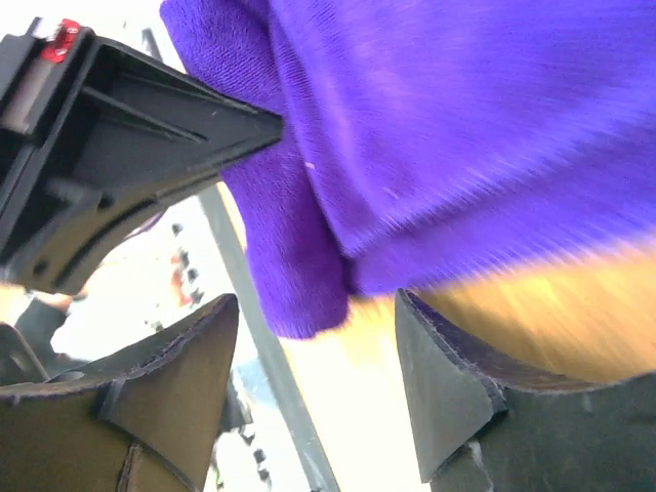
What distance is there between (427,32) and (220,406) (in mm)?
121

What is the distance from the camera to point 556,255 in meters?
0.095

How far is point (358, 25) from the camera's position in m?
0.124

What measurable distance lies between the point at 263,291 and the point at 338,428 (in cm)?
17.8

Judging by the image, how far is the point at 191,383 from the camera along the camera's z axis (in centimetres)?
9.8

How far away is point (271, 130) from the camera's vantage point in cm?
17.9

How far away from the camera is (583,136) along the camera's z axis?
78 millimetres

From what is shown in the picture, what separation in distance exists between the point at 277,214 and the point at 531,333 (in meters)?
0.106

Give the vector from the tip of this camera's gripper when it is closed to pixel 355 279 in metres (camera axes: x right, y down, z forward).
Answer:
(0.016, -0.006, 0.027)

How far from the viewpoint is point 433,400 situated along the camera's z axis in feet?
0.312

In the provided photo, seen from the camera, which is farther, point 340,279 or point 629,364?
point 340,279

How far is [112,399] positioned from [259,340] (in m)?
0.429

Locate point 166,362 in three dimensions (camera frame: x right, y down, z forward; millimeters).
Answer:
(-34, 24, 84)

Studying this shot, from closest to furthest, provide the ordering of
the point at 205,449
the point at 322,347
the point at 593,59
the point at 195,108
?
the point at 593,59
the point at 205,449
the point at 195,108
the point at 322,347

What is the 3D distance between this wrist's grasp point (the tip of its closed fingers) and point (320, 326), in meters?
0.031

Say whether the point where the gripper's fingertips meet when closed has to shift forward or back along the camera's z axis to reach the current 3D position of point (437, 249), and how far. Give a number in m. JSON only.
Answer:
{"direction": "back", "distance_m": 0.024}

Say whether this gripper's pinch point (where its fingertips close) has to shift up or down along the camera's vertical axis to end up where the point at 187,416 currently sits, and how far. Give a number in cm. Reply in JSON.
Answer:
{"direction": "down", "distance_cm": 2.1}

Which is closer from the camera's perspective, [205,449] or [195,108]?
[205,449]

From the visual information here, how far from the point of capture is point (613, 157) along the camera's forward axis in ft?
0.249

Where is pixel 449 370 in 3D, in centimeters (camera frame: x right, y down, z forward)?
(2.4, 2.5, 8.1)

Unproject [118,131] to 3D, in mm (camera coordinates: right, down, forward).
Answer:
(-92, -51, 174)

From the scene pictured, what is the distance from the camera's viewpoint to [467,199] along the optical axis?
0.347ft

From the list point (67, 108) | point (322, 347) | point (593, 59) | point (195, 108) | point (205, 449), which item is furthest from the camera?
point (322, 347)

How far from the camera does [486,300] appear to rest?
0.123 m

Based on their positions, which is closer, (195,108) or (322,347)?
(195,108)

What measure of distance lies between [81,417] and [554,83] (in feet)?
0.330

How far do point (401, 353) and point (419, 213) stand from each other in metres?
0.049
